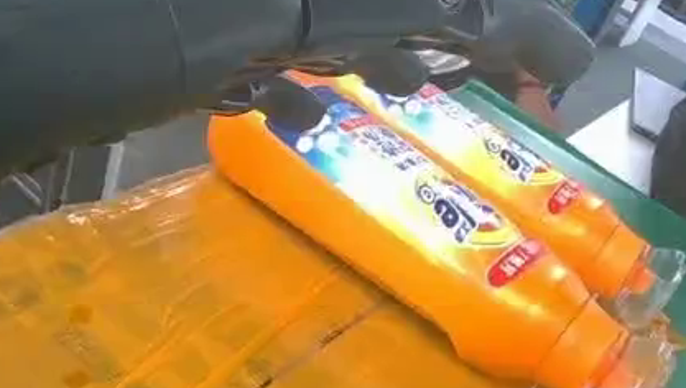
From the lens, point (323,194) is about 40.5 cm away.
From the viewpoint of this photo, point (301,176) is 41.0 cm away.
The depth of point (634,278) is 45.5 cm.
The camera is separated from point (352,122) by 41.9 cm.
